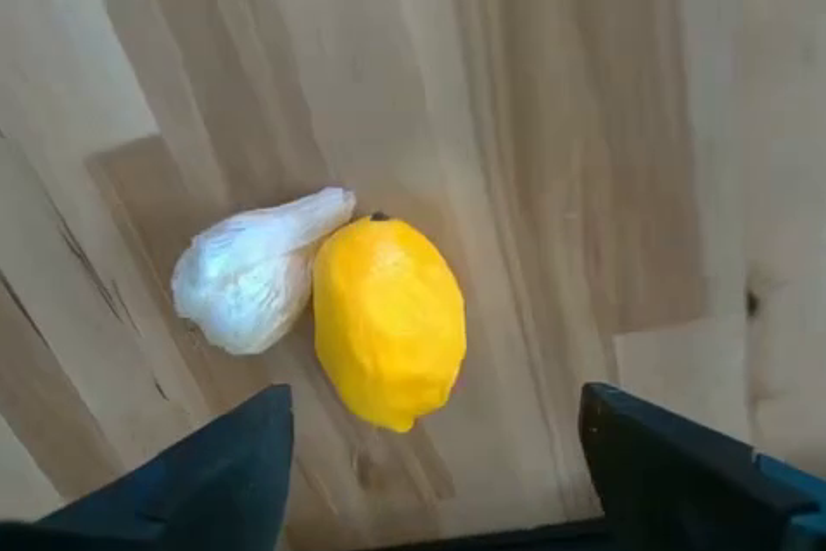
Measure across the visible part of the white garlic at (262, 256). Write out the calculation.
Physical size ≈ 3.3 cm
Endpoints: (210, 228), (307, 281)
Apparent size = √((307 − 210)² + (281 − 228)²) = 111 px
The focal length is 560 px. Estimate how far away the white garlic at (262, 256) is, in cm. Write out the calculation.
Distance from the camera = focal length × physical size ÷ apparent size = 560 × 3.3 ÷ 111 = 16.6 cm
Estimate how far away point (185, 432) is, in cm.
24.3
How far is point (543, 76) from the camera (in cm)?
16.7
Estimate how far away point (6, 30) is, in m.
0.176
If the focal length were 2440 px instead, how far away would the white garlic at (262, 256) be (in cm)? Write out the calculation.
Distance from the camera = focal length × physical size ÷ apparent size = 2440 × 3.3 ÷ 111 = 72.5 cm
